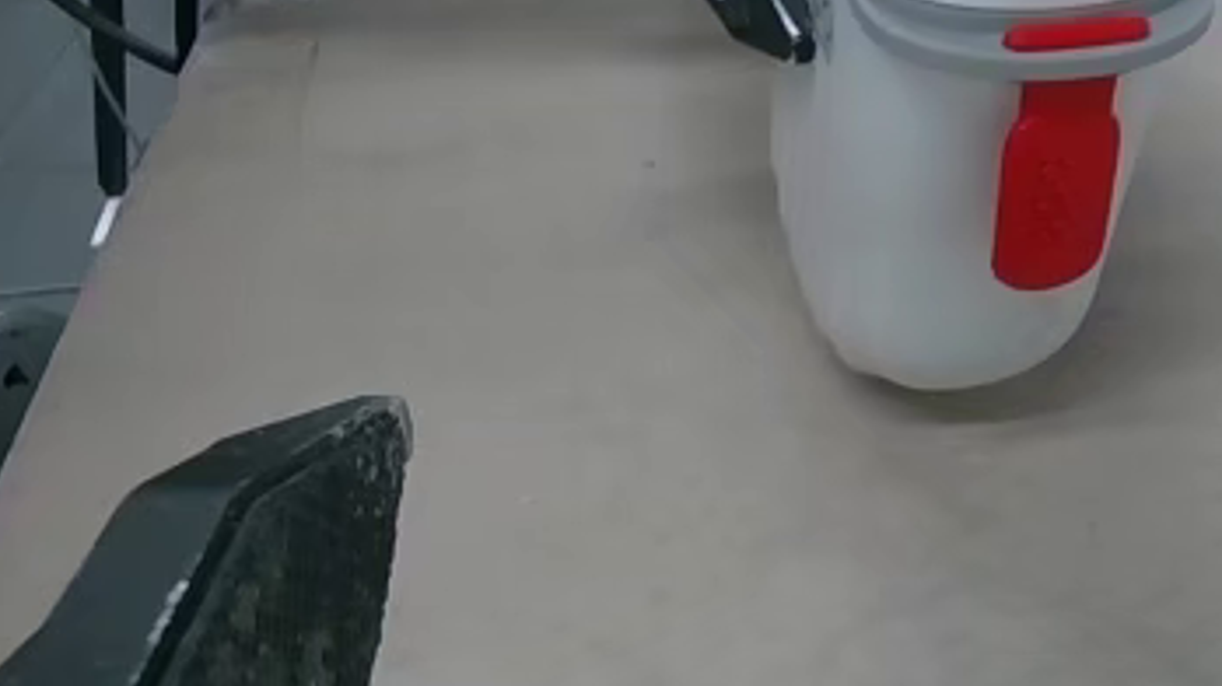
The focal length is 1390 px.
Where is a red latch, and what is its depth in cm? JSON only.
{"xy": [1055, 176], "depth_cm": 16.5}
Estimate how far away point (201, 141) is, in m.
0.282
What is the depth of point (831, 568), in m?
0.188
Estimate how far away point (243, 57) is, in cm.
30.7
